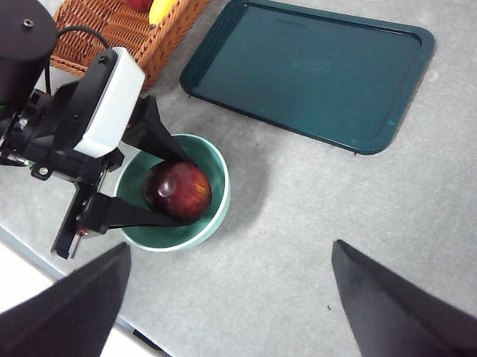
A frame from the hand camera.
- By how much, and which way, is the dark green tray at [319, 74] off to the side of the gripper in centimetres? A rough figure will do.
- Right: 10cm
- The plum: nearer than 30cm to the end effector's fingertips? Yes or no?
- Yes
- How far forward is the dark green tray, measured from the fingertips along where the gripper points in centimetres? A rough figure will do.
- Approximately 31cm
